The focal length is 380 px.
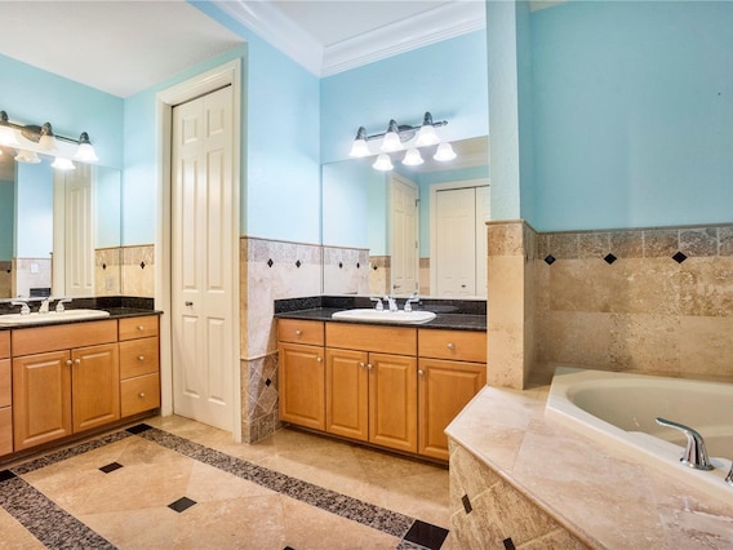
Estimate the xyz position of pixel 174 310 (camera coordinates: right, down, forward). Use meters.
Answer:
(-1.46, 0.27, 2.82)

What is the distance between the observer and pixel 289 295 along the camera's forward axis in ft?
8.91

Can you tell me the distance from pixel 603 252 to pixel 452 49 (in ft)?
5.05

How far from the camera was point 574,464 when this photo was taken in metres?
1.10

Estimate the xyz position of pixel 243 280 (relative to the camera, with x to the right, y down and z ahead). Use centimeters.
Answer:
(-78, 4, 238)

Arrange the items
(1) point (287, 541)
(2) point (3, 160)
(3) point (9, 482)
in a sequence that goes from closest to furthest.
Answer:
(1) point (287, 541), (3) point (9, 482), (2) point (3, 160)

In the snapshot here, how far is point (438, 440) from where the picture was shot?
6.84 ft

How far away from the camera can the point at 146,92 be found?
295cm

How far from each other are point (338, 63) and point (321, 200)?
3.29ft

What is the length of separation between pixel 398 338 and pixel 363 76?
190 centimetres

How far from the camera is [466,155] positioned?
2507 millimetres

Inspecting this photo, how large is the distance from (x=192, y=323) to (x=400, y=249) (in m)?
1.60

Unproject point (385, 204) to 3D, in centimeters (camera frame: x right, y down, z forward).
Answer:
(13, -52, 283)

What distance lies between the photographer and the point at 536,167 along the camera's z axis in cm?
219

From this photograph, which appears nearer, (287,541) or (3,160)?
(287,541)

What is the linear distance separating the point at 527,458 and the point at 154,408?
2.67 m

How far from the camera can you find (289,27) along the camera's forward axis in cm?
248

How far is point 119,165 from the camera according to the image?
10.1 ft

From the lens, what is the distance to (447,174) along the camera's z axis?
2.59 meters

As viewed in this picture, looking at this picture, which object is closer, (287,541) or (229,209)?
(287,541)

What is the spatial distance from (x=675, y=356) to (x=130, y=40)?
11.7ft

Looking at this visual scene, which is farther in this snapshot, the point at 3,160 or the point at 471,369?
the point at 3,160

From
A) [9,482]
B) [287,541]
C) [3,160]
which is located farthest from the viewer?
[3,160]
